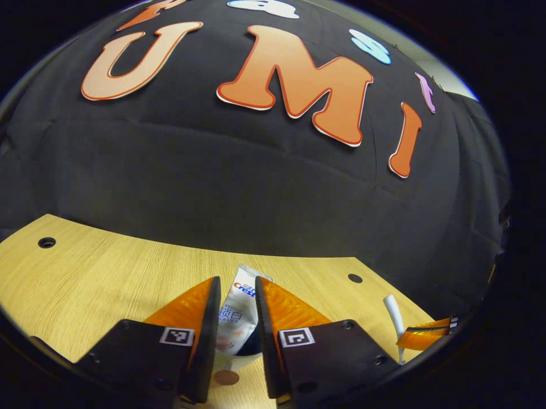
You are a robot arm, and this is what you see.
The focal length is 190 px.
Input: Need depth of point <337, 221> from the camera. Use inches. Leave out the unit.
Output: 20.6
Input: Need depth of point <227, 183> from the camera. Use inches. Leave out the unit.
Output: 14.9
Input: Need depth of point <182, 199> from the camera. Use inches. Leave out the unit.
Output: 14.3
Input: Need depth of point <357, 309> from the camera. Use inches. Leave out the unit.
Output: 14.4
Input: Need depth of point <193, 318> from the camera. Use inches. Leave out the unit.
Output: 2.9
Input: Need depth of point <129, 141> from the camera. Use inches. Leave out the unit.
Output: 10.5
